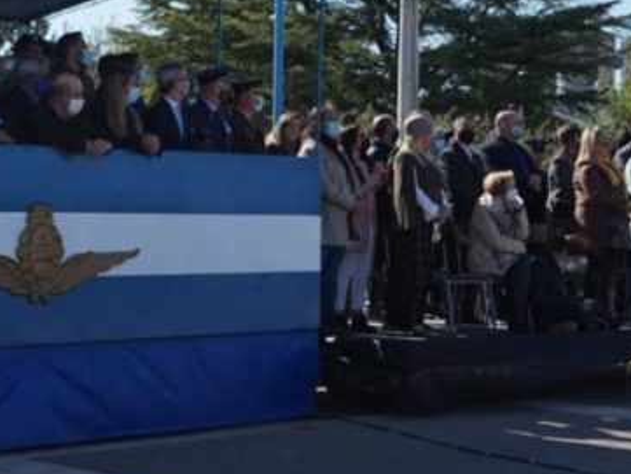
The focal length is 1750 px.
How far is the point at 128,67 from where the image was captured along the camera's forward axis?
1154 centimetres

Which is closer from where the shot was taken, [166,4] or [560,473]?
[560,473]

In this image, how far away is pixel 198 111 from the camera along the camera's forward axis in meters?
12.5

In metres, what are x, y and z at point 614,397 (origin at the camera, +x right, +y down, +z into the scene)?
(2.32, 1.25, 13.86)

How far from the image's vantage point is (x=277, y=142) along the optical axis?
43.6ft

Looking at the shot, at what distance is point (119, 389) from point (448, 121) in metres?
26.3

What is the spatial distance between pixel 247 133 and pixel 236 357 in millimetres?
1779

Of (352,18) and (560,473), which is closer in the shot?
(560,473)

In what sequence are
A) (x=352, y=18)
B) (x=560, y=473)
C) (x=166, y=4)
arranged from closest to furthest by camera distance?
1. (x=560, y=473)
2. (x=166, y=4)
3. (x=352, y=18)

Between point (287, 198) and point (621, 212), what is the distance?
3531mm

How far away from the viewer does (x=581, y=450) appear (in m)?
10.8

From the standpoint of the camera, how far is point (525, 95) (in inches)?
1479

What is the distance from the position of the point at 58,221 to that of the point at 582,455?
3507mm

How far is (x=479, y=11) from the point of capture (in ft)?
123

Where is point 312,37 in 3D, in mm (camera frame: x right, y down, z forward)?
(-72, -4042, 35320)

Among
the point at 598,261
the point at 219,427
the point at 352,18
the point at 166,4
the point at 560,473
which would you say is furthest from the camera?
the point at 352,18

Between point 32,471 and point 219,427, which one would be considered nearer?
point 32,471

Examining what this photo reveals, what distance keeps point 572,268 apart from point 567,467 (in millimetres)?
4723

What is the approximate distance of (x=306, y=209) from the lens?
41.3 feet

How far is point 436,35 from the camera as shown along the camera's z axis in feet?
124

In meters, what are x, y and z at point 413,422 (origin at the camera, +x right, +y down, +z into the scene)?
(0.66, 1.26, 12.09)

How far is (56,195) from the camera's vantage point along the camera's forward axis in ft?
35.9

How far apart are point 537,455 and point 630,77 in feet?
138
